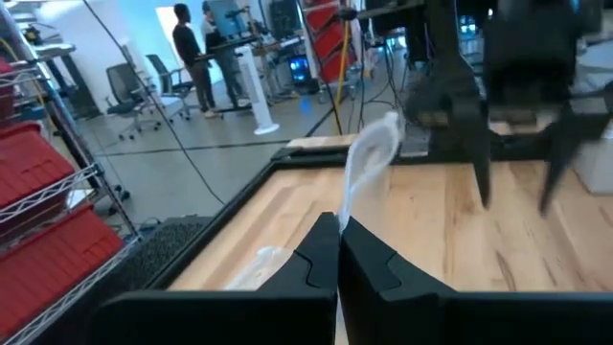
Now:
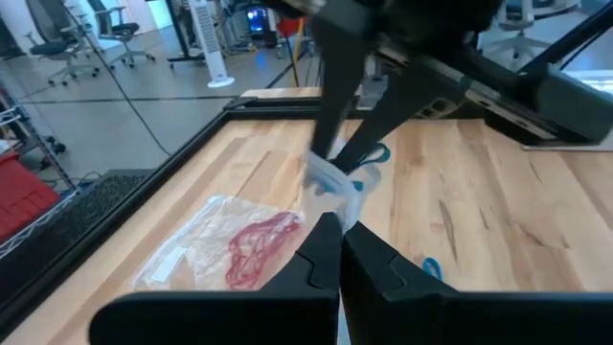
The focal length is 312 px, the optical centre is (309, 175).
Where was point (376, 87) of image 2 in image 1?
[418, 133]
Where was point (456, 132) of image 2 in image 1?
[509, 176]
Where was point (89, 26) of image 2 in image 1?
[154, 86]
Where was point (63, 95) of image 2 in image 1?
[130, 147]
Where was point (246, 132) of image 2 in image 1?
[293, 182]
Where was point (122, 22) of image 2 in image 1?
[180, 81]
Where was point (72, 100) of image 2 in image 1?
[137, 151]
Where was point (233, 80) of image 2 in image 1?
[278, 126]
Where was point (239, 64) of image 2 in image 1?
[284, 111]
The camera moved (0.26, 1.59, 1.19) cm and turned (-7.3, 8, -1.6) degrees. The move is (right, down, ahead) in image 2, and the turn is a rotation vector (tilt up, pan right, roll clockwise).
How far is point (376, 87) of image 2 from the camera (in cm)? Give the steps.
In image 1: (418, 133)
Lens distortion: small
Corrected for the turn = (418, 133) rotated by (7.3, -8, 1.6) degrees = (375, 96)
Shift in y = 96 - 87 = 9 px, too small to triangulate
Depth by eye ~ 65.6 cm
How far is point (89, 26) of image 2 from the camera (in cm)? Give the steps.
In image 1: (154, 86)
Lens distortion: small
Corrected for the turn = (154, 86) rotated by (7.3, -8, 1.6) degrees = (89, 25)
Shift in y = 25 - 26 = -1 px, too small to triangulate
Depth by eye ~ 434.0 cm
